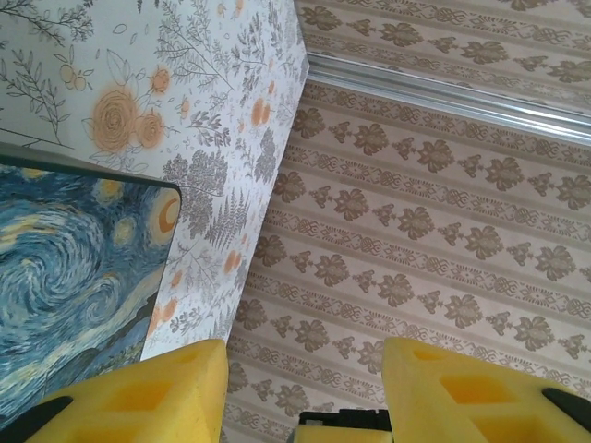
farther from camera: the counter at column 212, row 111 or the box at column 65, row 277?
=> The counter.
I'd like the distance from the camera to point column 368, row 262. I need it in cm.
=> 73.2 centimeters.
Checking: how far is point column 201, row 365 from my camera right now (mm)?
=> 75 millimeters.
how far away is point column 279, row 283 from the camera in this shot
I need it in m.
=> 0.754 meters.
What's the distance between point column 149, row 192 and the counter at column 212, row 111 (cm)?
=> 22.8 centimeters.
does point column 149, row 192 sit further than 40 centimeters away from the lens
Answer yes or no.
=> No.
